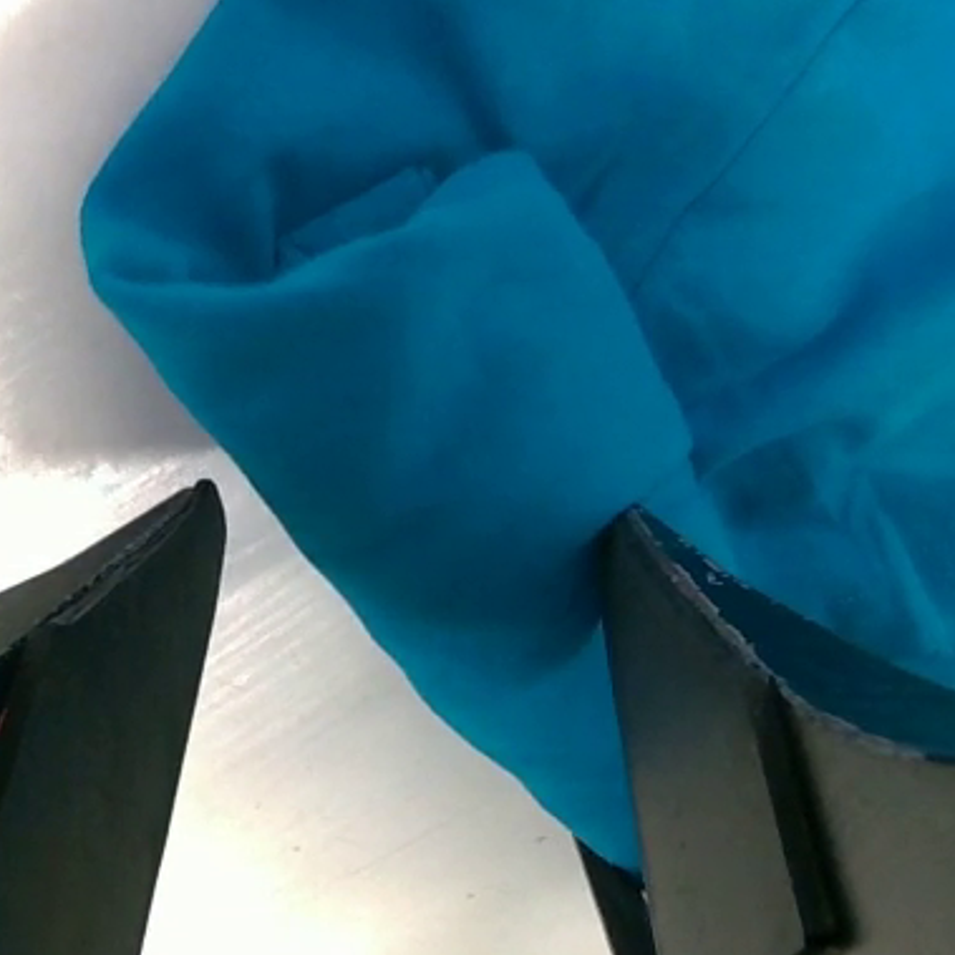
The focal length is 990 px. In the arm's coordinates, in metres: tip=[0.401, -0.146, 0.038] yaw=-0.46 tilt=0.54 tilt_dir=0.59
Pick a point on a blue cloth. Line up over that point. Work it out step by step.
Blue cloth: pixel (757, 165)
Spot straight below the gripper: (408, 516)
Gap right in the image ≈ 0.065 m
Gap up in the image ≈ 0.047 m
Image right, in the arm's axes = (cos(yaw), sin(yaw)) = (cos(-0.46), sin(-0.46)) = (0.896, -0.444)
Image up, in the arm's axes = (-sin(yaw), cos(yaw)) = (0.444, 0.896)
Move = gap right · image right + gap up · image up = 0.065 · (0.896, -0.444) + 0.047 · (0.444, 0.896) = (0.079, 0.013) m
Goal = tip + move = (0.401, -0.146) + (0.079, 0.013) = (0.480, -0.133) m
Length of the move = √(0.079² + 0.013²) = 0.080 m
Lined up before the move (within 0.02 m)? 0.080 ≥ 0.02, so no
